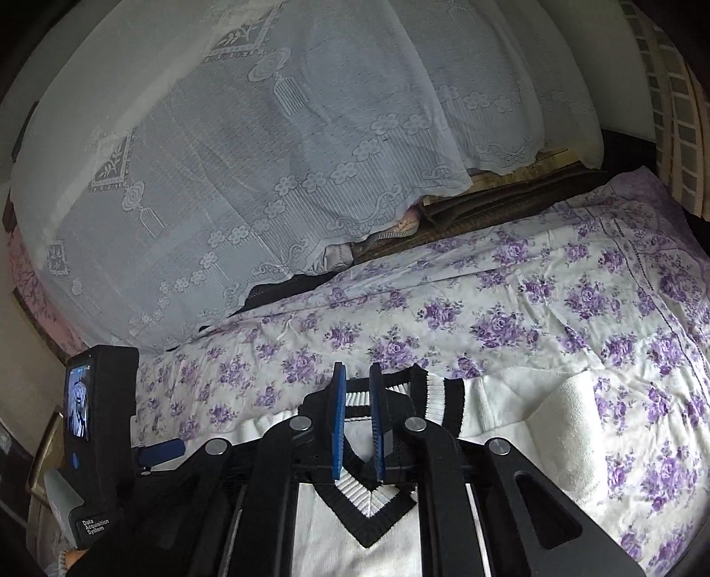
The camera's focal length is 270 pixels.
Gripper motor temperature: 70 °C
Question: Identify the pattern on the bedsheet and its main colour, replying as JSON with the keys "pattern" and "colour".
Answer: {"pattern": "floral", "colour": "purple"}

Question: Tell me if the collar at column 368, row 497 is nearer to the camera than 7in.
Answer: no

Question: Which is the closer of the two, the spot at pixel column 274, row 182 or the spot at pixel column 566, row 424? Reply in plain English.
Answer: Of the spot at pixel column 274, row 182 and the spot at pixel column 566, row 424, the one in front from the camera's view is the spot at pixel column 566, row 424.

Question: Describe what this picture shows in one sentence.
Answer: A black two-fingered gripper is held over a white knitted garment with black trim, lying on a floral bedsheet beside a sheer lace curtain.

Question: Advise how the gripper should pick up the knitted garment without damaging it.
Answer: Pinch a fold gently and lift slowly.

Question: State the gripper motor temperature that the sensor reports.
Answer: The gripper motor temperature is 70 °C.

Question: Say the depth of the spot at pixel column 487, row 290. A rough figure will do. Reply in plain English.
Answer: The spot at pixel column 487, row 290 appears at a camera distance of 15in.

Question: please estimate depth for the spot at pixel column 368, row 281
A rough figure will do. Reply in plain English.
Answer: The camera sees the spot at pixel column 368, row 281 at a depth of 19in.

